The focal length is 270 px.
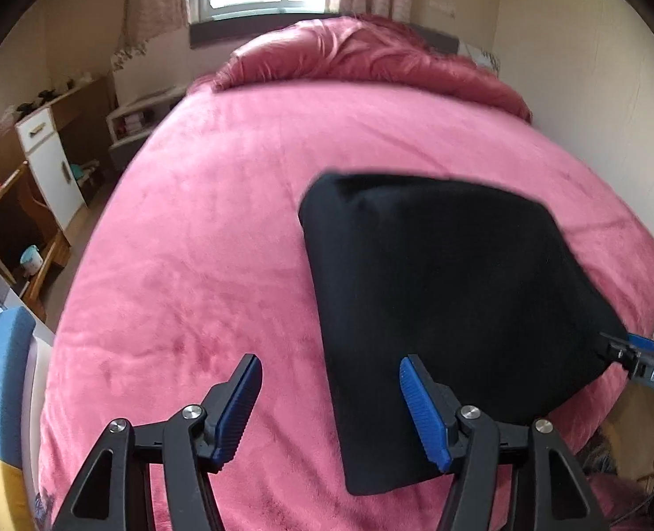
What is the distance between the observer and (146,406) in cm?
16.3

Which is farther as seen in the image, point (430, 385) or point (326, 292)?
point (326, 292)

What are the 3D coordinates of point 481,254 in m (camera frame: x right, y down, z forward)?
(0.122, -0.010, 0.189)

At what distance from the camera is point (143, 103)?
114.1 centimetres

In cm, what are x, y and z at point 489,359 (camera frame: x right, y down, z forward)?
(10.3, 5.7, 14.1)

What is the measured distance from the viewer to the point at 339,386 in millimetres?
143

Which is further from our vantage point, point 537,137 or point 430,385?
point 537,137

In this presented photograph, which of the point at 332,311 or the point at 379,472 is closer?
the point at 379,472

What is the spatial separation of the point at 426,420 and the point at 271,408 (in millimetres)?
130

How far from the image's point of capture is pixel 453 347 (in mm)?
145

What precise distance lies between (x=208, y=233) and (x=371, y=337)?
0.744 feet

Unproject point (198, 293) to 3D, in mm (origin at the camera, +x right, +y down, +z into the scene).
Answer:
(-122, 25, 236)

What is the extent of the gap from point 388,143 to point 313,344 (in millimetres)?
405

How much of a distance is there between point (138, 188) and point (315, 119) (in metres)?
0.387

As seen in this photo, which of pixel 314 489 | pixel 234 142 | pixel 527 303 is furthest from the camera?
pixel 234 142

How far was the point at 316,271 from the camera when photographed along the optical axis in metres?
0.201

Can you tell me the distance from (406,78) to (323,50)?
376 mm

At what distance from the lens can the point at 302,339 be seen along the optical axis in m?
0.210

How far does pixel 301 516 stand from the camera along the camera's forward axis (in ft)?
0.392

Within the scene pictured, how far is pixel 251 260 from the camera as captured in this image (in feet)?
0.861

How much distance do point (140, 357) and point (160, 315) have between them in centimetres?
4.6

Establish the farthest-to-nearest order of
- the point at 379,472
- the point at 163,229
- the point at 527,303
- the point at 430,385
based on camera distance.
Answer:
1. the point at 163,229
2. the point at 527,303
3. the point at 379,472
4. the point at 430,385

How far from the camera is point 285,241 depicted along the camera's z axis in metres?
0.280
